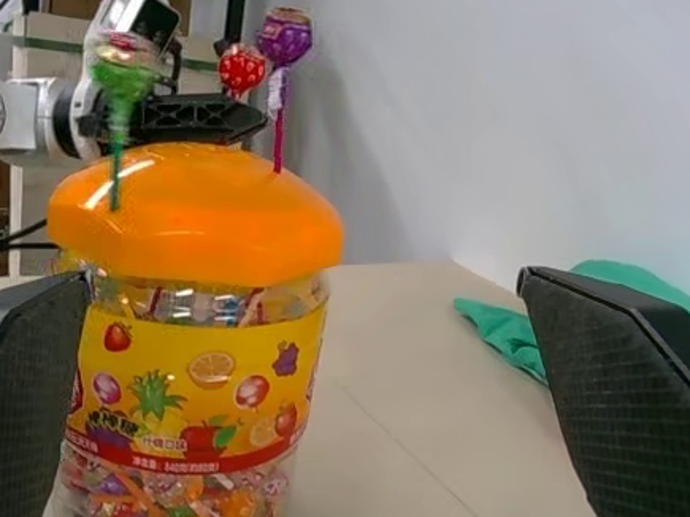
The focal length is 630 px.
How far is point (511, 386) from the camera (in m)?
0.589
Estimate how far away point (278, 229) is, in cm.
28.3
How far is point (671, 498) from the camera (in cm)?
6.6
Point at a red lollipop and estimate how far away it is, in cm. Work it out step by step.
Location: (241, 67)
Edge pixels: (227, 49), (255, 86)
Size in the image = √((255 - 227)² + (86 - 49)²) = 46 px
Physical size ≈ 2.7 cm
Distance = focal length × physical size / size in the image = 630 × 2.7 / 46 = 37.0 cm
